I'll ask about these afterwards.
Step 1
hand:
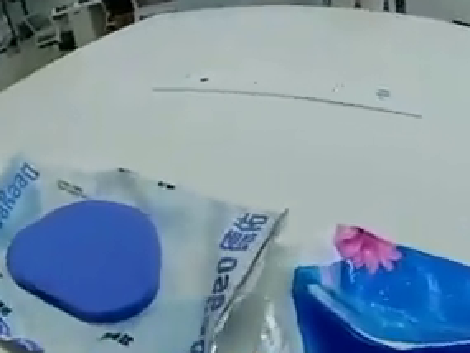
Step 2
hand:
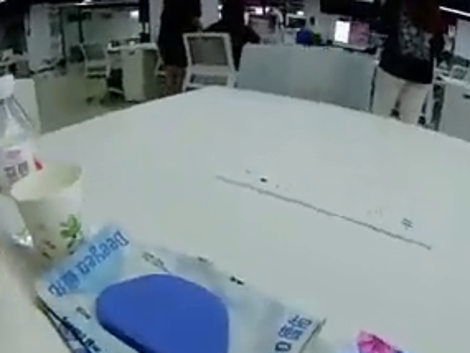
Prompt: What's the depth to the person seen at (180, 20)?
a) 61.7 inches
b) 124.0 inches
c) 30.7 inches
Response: b)

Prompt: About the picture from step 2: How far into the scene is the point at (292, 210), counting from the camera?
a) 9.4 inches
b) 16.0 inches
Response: b)

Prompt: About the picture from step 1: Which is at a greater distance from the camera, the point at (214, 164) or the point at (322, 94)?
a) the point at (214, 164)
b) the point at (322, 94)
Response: b)

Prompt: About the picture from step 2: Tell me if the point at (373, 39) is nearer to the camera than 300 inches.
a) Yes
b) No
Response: a)

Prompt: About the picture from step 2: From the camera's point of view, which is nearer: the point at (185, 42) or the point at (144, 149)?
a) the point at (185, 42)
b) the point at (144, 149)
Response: b)

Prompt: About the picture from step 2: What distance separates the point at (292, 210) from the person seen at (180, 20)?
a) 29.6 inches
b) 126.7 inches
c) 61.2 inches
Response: b)

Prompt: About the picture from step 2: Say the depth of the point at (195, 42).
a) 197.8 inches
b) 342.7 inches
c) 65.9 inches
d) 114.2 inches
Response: d)

